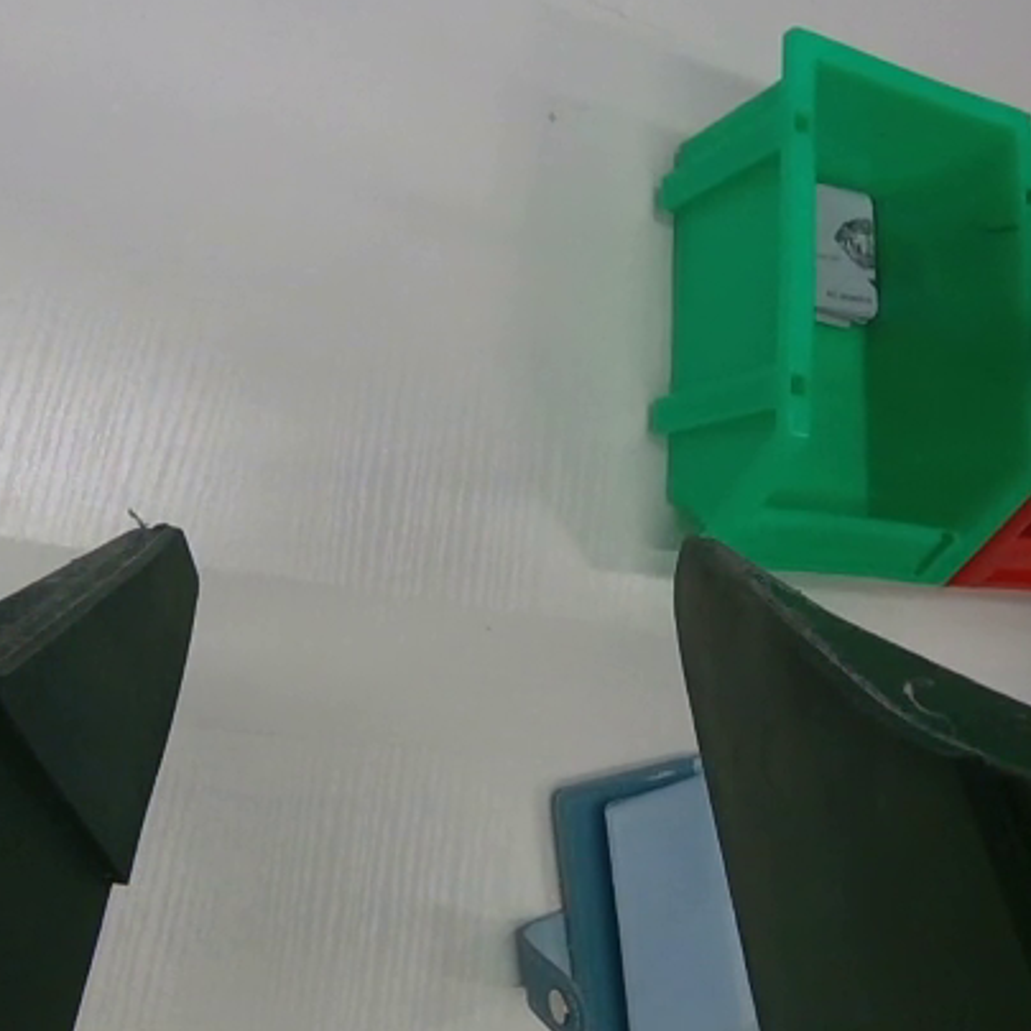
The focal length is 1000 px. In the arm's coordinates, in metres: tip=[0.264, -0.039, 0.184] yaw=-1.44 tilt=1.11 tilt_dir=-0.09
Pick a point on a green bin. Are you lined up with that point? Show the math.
Green bin: at (871, 447)
Spot straight below the gripper: (220, 576)
Gap right in the picture ≈ 0.266 m
Gap up in the picture ≈ 0.059 m
Picture right, in the arm's axes = (cos(yaw), sin(yaw)) = (cos(-1.44), sin(-1.44)) = (0.130, -0.991)
Picture up, in the arm's axes = (-sin(yaw), cos(yaw)) = (0.991, 0.130)
Move = gap right × picture right + gap up × picture up = 0.266 × (0.130, -0.991) + 0.059 × (0.991, 0.130) = (0.093, -0.256) m
New position = tip + move = (0.264, -0.039) + (0.093, -0.256) = (0.357, -0.295) m
Distance to move = √(0.093² + (-0.256)²) = 0.272 m
Lined up (within 0.02 m)? 0.272 ≥ 0.02, so no
